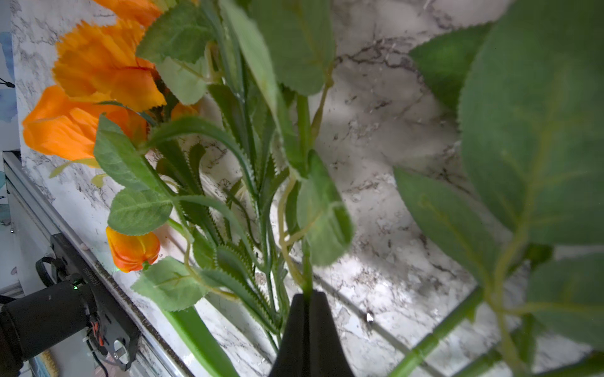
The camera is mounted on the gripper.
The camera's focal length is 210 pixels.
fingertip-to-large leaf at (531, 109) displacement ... 5.2 cm to the right, 8.1 cm up, 1.2 cm back.
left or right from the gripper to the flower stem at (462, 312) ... Right.
